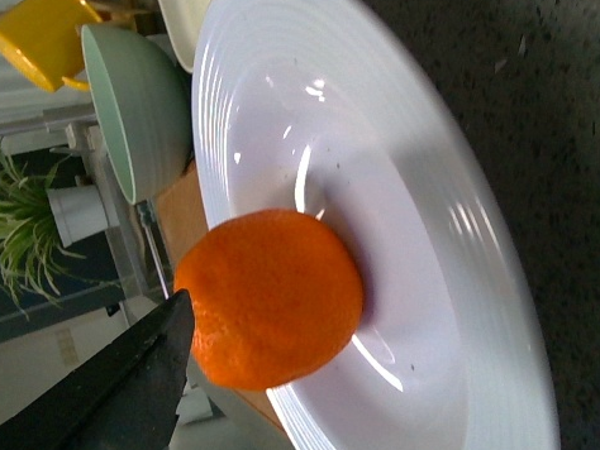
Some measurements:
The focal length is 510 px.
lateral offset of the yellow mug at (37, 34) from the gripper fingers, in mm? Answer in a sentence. Relative to the jaws, the side-to-side position of the yellow mug at (37, 34) is 263 millimetres left.
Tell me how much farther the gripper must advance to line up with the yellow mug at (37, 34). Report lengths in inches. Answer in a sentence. Only counting the approach direction, the yellow mug at (37, 34) is forward of the fingertip plane by 13.4 inches.
